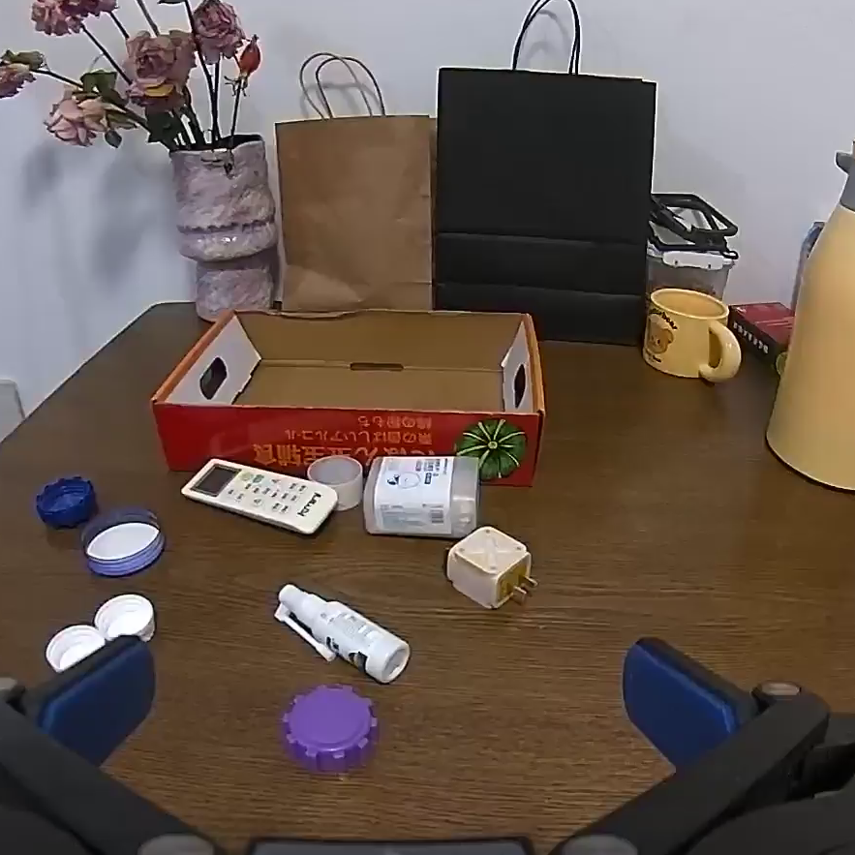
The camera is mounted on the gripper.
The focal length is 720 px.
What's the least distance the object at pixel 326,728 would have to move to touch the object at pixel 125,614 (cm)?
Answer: ~12.1 cm
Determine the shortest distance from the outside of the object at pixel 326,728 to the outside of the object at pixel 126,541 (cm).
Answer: ~18.6 cm
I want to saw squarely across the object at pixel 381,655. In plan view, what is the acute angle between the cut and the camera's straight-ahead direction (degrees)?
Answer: ~36°
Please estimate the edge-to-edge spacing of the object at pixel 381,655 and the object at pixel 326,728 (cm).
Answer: ~2.0 cm
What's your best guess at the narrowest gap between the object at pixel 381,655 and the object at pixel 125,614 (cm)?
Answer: ~8.6 cm
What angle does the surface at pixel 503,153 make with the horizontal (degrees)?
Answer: ~86°
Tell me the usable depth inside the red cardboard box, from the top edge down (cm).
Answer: ~6.9 cm
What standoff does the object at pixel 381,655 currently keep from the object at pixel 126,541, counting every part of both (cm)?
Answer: ~11.7 cm
